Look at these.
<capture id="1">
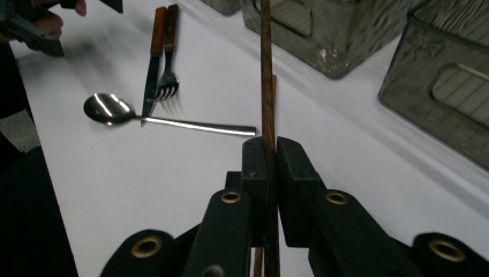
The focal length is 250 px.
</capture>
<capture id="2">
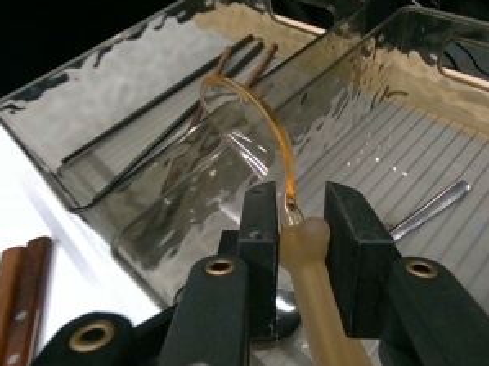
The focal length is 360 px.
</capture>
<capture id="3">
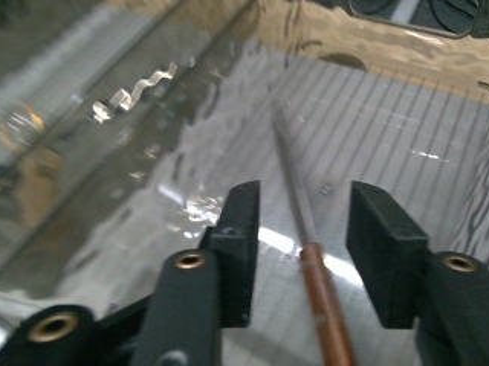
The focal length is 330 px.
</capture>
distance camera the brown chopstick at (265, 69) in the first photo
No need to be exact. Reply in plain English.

The depth of the brown chopstick at (265, 69) in the first photo is 12 cm.

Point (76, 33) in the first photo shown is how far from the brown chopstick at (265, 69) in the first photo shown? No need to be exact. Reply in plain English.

The straight-line distance between the brown chopstick at (265, 69) in the first photo shown and point (76, 33) in the first photo shown is 40 cm.

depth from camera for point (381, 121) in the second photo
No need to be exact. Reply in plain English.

The distance from the camera to point (381, 121) in the second photo is 29 cm.

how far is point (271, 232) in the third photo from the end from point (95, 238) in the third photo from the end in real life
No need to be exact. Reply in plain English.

The straight-line distance between point (95, 238) in the third photo from the end and point (271, 232) in the third photo from the end is 18 cm.

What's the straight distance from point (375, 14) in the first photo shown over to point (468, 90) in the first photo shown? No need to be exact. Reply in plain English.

In the real scene, point (375, 14) in the first photo shown and point (468, 90) in the first photo shown are separated by 9 cm, point to point.

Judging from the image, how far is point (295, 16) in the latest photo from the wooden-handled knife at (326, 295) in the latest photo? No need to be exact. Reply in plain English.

The real-world distance between point (295, 16) in the latest photo and the wooden-handled knife at (326, 295) in the latest photo is approximately 20 cm.

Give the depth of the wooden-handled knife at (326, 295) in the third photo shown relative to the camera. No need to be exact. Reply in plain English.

The camera is separated from the wooden-handled knife at (326, 295) in the third photo shown by 16 cm.

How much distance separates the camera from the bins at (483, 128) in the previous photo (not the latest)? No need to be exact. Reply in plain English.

Along the camera's viewing axis, the bins at (483, 128) in the previous photo (not the latest) is 26 cm out.

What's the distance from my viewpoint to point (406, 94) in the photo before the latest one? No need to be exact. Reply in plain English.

The distance from the camera to point (406, 94) in the photo before the latest one is 29 cm.

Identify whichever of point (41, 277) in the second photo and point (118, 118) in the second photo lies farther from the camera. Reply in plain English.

Between point (41, 277) in the second photo and point (118, 118) in the second photo, the one lying at greater depth is point (118, 118) in the second photo.

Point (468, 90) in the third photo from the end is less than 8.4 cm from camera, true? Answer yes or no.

No.

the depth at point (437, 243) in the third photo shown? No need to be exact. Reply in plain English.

By my estimate, point (437, 243) in the third photo shown is 17 cm from the camera.

